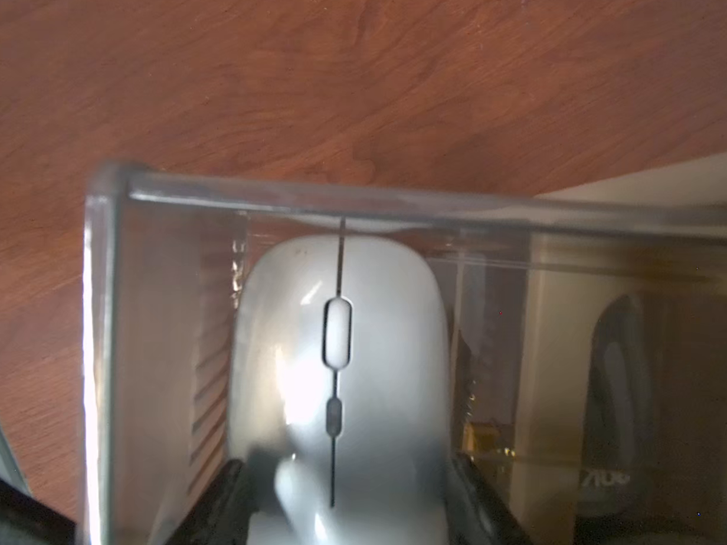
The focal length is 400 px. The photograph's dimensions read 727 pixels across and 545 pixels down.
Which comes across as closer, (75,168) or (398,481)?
(398,481)

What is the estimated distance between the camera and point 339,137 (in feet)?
0.877

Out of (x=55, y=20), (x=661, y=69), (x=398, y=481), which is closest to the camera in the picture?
(x=398, y=481)

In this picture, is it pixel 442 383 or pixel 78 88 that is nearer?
pixel 442 383

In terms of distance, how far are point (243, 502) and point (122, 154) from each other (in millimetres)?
246

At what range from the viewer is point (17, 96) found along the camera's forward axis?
0.251 meters

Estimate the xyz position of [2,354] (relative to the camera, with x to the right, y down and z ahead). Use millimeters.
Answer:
(-243, 51, 263)

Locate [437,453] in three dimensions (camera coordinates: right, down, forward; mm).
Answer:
(17, 38, 93)

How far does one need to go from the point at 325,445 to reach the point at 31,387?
0.282 m

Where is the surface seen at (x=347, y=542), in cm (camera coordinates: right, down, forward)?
(-0.4, 5.5, 8.9)

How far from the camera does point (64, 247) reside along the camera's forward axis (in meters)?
0.260

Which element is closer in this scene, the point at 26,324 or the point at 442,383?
the point at 442,383

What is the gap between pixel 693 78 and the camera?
0.926 feet

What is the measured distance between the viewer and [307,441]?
0.089 meters

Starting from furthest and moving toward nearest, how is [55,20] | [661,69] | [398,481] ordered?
[661,69], [55,20], [398,481]

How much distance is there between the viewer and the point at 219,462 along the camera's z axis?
0.126 meters

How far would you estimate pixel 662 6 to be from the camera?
27.6 centimetres

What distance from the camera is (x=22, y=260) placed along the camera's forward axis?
0.259 metres

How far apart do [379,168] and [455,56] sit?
0.288 ft

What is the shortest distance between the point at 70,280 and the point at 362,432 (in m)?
0.263

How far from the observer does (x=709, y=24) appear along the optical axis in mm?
280

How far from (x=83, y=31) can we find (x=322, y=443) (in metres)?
0.300
